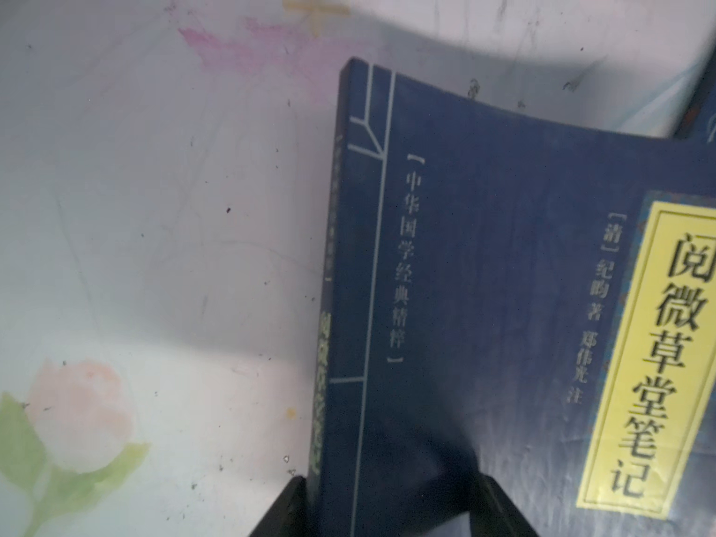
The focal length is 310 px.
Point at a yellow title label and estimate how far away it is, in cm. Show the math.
Position in the image: (671, 361)
Edge pixels: (636, 514), (712, 208)
Apparent size = sqrt((712 - 636)^2 + (514 - 208)^2) = 315 px
Actual size ≈ 9.1 cm
Depth = focal length * actual size / apparent size = 310 * 9.1 / 315 = 9.0 cm
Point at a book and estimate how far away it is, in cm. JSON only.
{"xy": [510, 316], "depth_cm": 9.3}
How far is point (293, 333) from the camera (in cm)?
13.2
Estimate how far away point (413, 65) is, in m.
0.122
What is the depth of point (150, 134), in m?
0.117
